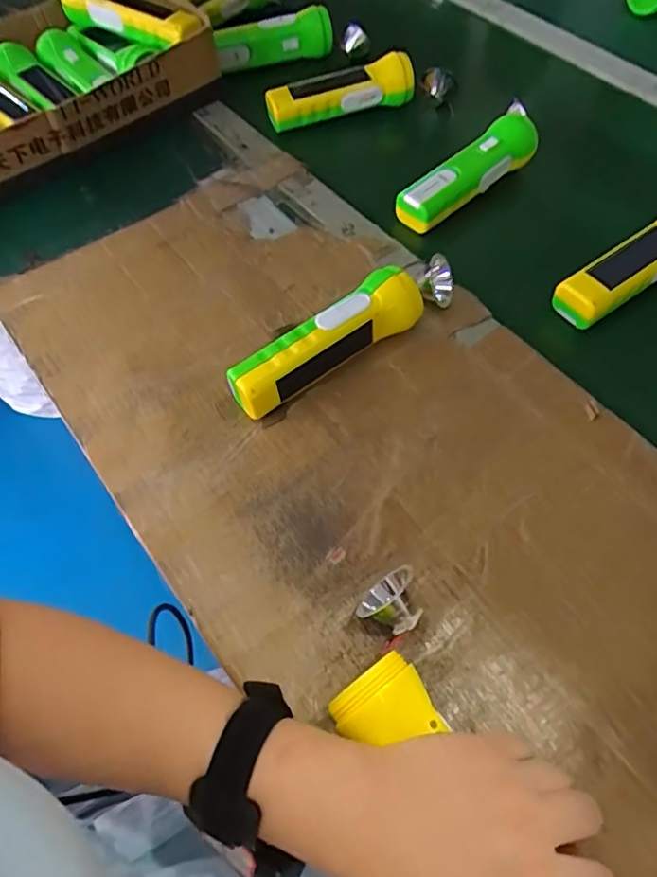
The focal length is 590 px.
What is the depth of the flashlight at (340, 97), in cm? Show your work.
Edges: (269, 118), (414, 72)
Physical size ≈ 17.8 cm
Size in the image = √((414 − 269)² + (118 − 72)²) = 152 px
Distance = focal length × physical size / size in the image = 590 × 17.8 / 152 = 69.1 cm
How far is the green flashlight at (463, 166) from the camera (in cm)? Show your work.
Edges: (404, 225), (532, 122)
Physical size ≈ 16.9 cm
Size in the image = √((532 − 404)² + (225 − 122)²) = 164 px
Distance = focal length × physical size / size in the image = 590 × 16.9 / 164 = 60.8 cm
